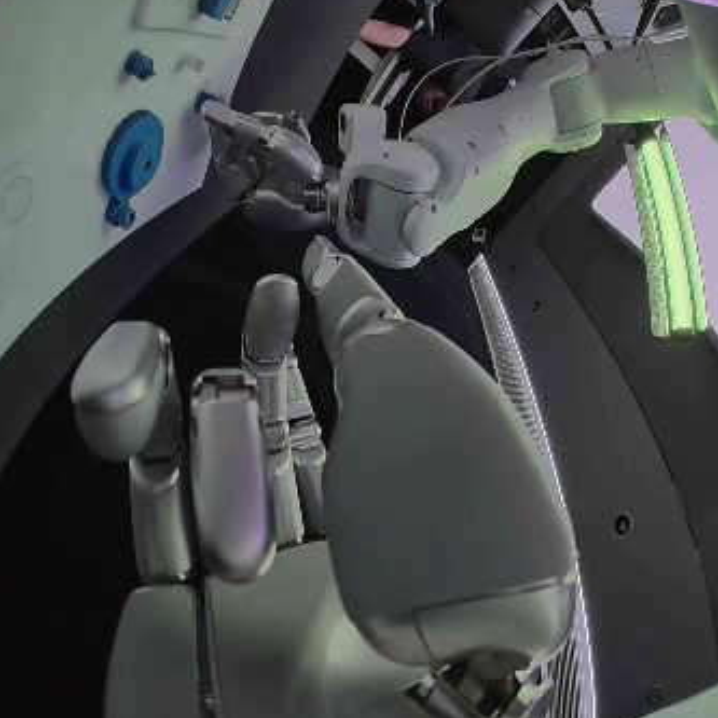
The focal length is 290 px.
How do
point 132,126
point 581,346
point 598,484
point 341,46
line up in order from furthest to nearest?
point 581,346, point 598,484, point 341,46, point 132,126

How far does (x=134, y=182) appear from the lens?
0.17 m

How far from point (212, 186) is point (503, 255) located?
8.938 ft

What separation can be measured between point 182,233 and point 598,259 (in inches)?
89.61

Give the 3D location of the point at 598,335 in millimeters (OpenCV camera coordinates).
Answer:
(1439, -123, 1407)

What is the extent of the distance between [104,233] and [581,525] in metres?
1.77

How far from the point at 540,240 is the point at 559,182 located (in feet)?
1.90

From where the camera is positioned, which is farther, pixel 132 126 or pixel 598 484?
pixel 598 484

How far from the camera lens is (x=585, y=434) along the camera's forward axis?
4.194 ft

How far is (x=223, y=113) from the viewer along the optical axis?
221 mm

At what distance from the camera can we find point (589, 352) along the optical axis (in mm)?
1424

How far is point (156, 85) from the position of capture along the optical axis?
0.15 meters

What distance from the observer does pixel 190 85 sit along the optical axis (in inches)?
7.49

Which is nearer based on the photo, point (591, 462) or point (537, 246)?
point (591, 462)

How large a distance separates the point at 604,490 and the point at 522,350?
1.01 metres

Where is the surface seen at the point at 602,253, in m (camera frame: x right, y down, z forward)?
(1.665, -0.587, 1.538)

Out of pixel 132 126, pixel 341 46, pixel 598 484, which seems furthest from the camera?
pixel 598 484

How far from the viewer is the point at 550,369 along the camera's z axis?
1.64 meters

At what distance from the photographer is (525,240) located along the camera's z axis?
91.53 inches

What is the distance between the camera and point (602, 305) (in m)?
1.44

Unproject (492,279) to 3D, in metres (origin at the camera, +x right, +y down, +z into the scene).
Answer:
(1.248, -0.600, 2.523)

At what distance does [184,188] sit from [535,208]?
293.6cm
